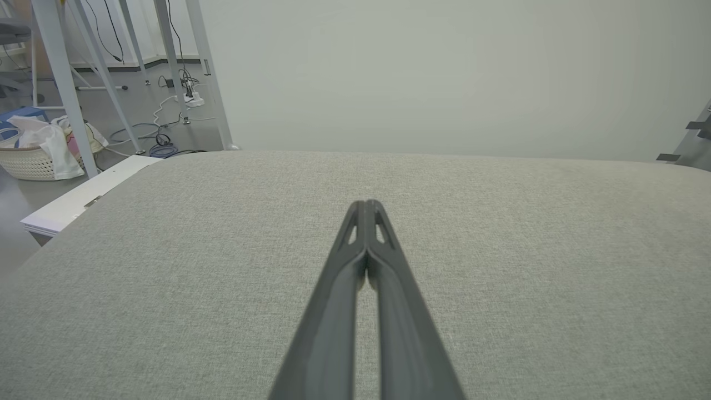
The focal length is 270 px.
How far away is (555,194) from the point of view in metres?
0.352

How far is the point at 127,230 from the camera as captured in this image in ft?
0.961

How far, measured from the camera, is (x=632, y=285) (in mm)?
236

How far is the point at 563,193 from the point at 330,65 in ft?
1.617

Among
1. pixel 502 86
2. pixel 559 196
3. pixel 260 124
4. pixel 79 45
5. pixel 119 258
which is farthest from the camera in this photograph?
pixel 79 45

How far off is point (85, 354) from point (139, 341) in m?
0.038

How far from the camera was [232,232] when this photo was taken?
0.287 meters

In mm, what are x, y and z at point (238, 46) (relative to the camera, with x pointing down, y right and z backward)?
(-312, -251, -577)

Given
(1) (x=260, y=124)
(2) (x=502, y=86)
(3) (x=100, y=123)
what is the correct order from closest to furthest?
(2) (x=502, y=86) → (1) (x=260, y=124) → (3) (x=100, y=123)

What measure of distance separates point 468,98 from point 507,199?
35.9 centimetres

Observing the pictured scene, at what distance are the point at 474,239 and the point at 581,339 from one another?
4.52 inches

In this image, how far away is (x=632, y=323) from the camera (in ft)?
0.686

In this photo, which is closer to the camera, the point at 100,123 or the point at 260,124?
the point at 260,124

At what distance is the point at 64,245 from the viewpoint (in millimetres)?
283

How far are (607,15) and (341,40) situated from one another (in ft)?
1.737

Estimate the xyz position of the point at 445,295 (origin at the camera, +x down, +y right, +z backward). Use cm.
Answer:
(9.0, 7.8, -22.8)

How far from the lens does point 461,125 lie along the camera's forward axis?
25.72 inches

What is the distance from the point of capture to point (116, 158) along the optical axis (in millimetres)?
1151

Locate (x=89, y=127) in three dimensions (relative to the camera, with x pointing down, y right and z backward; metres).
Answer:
(-0.258, -1.083, -1.061)

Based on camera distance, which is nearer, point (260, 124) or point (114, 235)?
point (114, 235)

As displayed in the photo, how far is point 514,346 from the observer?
0.646 feet

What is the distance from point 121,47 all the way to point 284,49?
8.035 feet

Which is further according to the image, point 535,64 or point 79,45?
point 79,45
